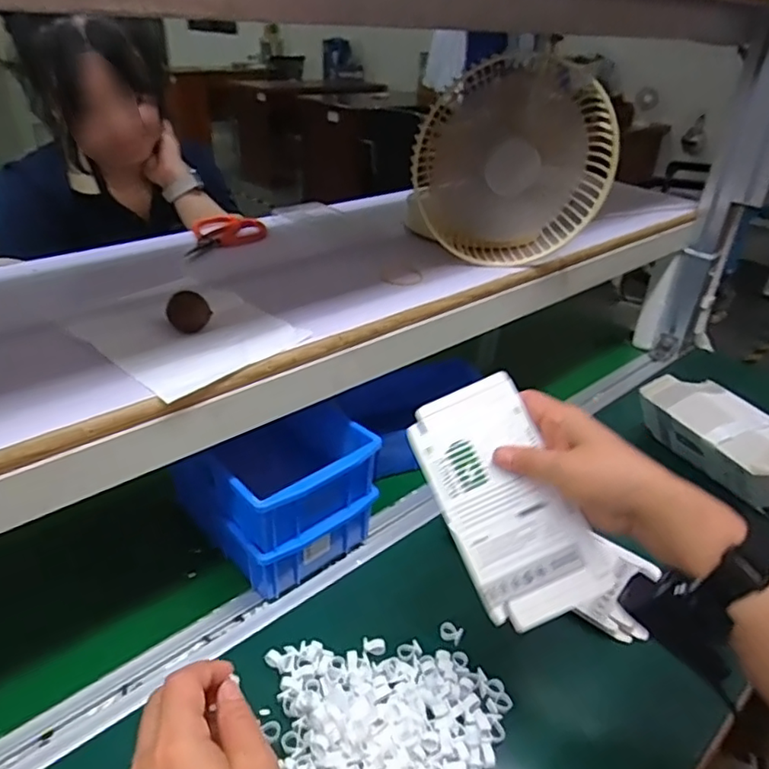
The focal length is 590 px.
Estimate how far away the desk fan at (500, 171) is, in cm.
61.7
